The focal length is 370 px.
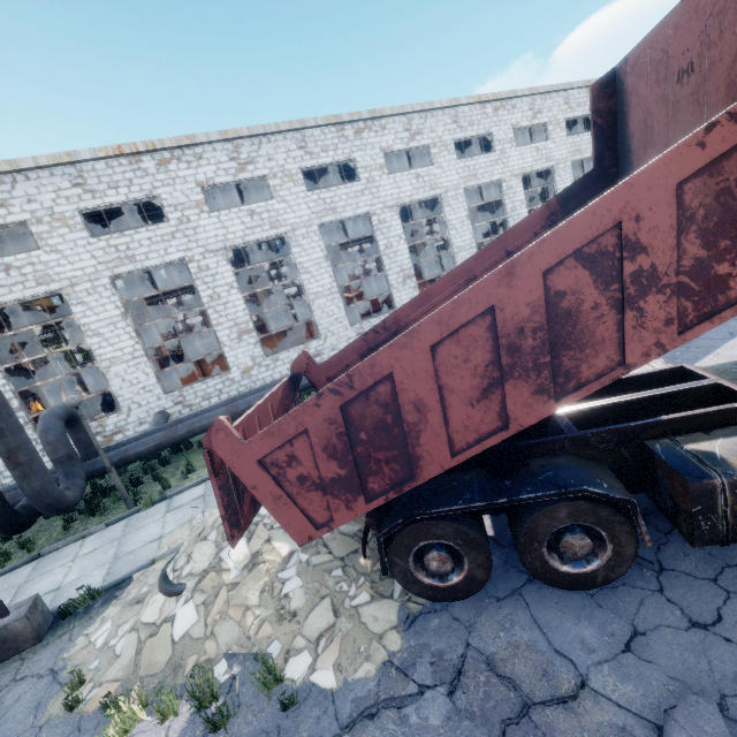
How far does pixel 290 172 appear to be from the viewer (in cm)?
1683

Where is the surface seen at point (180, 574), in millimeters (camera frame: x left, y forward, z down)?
(2924, 5723, 3192)

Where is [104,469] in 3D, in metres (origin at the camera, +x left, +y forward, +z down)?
(8.11, 11.31, 3.09)

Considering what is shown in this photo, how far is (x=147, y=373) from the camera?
50.5ft

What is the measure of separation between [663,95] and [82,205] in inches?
685

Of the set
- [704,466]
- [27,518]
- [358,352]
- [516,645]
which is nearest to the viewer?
[704,466]

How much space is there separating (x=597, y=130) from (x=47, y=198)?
17285 millimetres

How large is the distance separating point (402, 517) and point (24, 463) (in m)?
9.06

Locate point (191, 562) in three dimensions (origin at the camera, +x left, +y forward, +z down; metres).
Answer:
(2.74, 5.71, 3.01)

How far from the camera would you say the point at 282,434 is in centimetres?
408

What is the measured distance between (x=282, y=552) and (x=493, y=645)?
3.12 m

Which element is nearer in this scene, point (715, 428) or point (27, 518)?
point (715, 428)

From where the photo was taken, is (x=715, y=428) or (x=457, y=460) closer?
(x=457, y=460)

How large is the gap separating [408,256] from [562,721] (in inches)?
744

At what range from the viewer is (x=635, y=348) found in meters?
3.25

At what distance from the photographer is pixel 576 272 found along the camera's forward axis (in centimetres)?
317

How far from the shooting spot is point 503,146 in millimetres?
21594

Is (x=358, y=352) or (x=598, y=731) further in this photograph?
(x=358, y=352)

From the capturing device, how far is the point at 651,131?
14.8 ft

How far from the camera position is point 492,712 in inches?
138

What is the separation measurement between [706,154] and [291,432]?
4.29 metres

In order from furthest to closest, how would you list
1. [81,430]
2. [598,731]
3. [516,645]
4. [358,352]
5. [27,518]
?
[81,430], [27,518], [358,352], [516,645], [598,731]

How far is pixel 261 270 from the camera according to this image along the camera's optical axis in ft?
109
